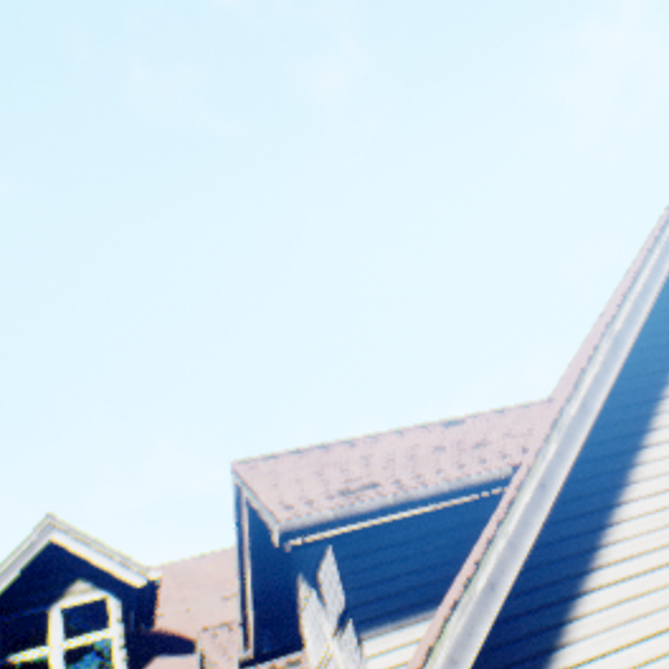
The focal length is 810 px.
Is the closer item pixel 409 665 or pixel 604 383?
pixel 409 665

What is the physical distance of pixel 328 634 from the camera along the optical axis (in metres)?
9.23

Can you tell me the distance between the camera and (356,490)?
28.5 ft

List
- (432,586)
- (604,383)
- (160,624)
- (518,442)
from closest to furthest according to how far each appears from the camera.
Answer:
(604,383)
(432,586)
(518,442)
(160,624)

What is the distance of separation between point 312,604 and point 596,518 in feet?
13.5

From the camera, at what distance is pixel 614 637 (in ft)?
22.7

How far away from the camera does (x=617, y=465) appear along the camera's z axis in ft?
26.0

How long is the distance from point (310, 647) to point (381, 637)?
2.06m

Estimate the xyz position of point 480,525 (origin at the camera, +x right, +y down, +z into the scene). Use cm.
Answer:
(164, 201, 900)

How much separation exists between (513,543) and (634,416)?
239cm

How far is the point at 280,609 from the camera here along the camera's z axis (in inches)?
416

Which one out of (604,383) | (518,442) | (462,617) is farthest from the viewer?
(518,442)

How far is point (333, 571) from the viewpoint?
34.4 ft

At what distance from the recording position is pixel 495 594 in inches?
258

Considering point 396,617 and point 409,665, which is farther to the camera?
point 396,617

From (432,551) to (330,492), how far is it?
1.21 m

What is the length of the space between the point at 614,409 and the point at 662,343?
50.9 inches

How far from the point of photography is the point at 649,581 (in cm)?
725

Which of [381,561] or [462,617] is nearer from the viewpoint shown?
[462,617]

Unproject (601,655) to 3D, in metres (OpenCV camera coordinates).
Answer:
(2.23, 2.58, 6.81)

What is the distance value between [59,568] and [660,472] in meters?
12.6

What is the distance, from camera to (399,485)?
8.67 m

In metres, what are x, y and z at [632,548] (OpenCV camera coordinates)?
(2.76, 1.93, 7.42)
